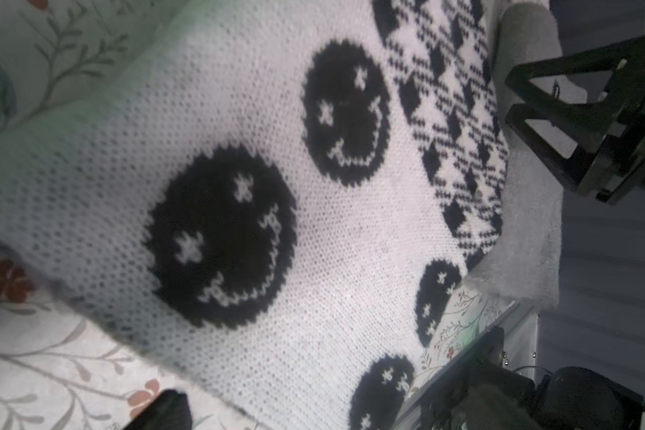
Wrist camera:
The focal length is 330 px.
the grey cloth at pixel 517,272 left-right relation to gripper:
right
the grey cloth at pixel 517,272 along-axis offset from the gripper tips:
0.229 m
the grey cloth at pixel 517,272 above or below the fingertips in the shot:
above
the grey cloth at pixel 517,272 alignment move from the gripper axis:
right 0.209 m, down 0.120 m
